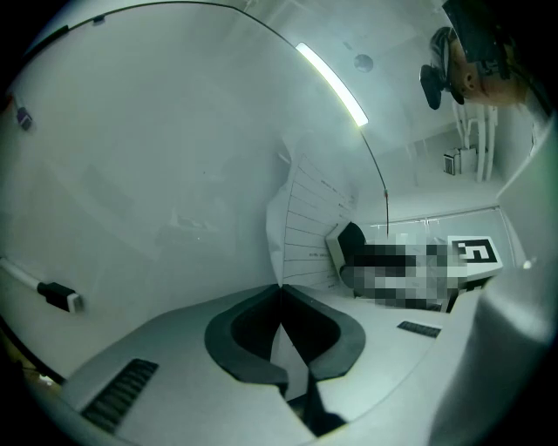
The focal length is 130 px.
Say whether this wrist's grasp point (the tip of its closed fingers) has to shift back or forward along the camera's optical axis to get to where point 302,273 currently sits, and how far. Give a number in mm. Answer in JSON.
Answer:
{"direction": "forward", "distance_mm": 38}

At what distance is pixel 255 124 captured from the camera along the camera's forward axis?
13.0 cm

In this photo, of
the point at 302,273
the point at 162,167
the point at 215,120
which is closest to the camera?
the point at 162,167

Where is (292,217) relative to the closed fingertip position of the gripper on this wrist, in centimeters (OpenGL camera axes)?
(0.8, 5.9, -3.6)

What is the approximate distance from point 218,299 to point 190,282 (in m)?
0.026

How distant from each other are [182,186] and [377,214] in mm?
547

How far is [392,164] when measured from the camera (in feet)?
5.466

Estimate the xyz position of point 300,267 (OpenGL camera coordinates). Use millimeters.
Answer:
(25, -53, -147)

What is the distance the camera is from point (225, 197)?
104 mm

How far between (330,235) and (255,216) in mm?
114

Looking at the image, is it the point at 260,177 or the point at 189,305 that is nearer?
the point at 189,305

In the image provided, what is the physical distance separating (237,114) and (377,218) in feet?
1.674

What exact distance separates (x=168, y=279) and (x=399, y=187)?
2589mm

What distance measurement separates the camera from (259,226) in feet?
0.403

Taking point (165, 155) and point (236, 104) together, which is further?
point (236, 104)

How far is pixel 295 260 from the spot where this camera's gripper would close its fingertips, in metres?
0.037

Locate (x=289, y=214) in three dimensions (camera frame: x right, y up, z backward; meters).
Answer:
(0.012, 0.008, -0.144)

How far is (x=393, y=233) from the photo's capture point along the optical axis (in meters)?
1.558

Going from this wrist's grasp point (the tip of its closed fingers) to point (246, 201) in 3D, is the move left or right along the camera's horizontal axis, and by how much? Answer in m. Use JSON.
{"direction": "left", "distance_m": 0.037}

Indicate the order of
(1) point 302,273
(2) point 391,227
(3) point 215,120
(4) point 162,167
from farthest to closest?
(2) point 391,227
(1) point 302,273
(3) point 215,120
(4) point 162,167

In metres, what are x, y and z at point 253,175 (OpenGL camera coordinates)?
(-0.024, 0.045, -0.122)

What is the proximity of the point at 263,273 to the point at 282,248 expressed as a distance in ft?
0.109

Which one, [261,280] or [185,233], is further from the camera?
[261,280]

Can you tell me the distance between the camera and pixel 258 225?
0.123 meters

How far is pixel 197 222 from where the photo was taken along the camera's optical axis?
9.0cm

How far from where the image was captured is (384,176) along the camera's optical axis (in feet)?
6.007

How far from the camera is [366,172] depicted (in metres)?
0.391
